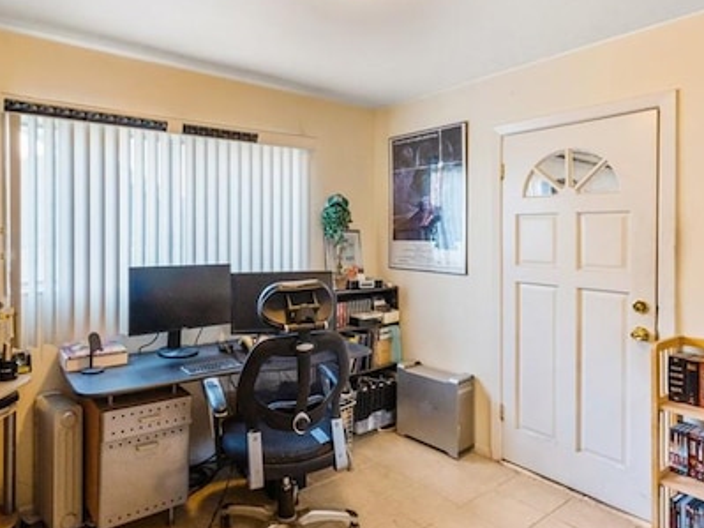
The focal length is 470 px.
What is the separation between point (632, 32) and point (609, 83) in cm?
25

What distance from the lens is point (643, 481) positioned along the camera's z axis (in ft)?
8.58

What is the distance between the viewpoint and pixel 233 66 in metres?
2.73

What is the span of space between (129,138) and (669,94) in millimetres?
2740

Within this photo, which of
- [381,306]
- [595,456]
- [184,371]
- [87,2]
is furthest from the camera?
[381,306]

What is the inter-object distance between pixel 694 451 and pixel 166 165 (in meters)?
2.91

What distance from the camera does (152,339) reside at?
2.65 meters

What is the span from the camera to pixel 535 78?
9.48 ft

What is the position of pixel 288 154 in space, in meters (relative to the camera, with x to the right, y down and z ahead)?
(-0.47, -0.78, 3.27)

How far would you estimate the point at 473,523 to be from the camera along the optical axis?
8.30 feet

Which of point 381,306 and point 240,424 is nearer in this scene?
point 240,424

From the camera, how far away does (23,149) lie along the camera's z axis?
2141mm

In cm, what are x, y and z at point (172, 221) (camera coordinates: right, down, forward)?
(-108, -26, 269)

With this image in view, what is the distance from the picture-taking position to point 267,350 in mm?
1856

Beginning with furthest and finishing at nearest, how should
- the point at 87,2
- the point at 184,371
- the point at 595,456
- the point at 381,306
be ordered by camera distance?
the point at 381,306
the point at 595,456
the point at 184,371
the point at 87,2

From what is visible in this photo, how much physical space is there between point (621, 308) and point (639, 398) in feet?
1.48

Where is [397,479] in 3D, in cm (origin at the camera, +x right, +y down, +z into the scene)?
(24, 125, 291)

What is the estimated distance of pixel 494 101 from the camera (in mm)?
3084

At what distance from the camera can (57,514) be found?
207 centimetres

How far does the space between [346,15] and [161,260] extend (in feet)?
5.43

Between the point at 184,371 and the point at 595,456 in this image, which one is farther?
the point at 595,456

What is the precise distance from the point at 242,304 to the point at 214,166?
0.88 m

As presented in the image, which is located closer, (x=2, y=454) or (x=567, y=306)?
(x=2, y=454)
